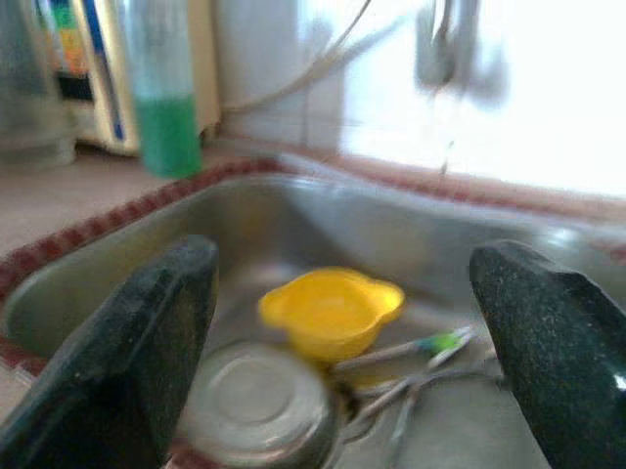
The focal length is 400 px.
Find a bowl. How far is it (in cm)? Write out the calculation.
Position in the image: (331, 309)
Endpoints: (299, 275), (372, 343)
Size in pixels = √((372 - 299)² + (343 - 275)²) = 100 px
Actual size ≈ 10.1 cm
Distance = focal length · actual size / size in pixels = 400 · 10.1 / 100 = 40.4 cm
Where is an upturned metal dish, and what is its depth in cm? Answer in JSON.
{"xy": [259, 414], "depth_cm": 31.3}
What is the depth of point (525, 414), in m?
0.078
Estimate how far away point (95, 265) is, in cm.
31.2
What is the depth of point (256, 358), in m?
0.380
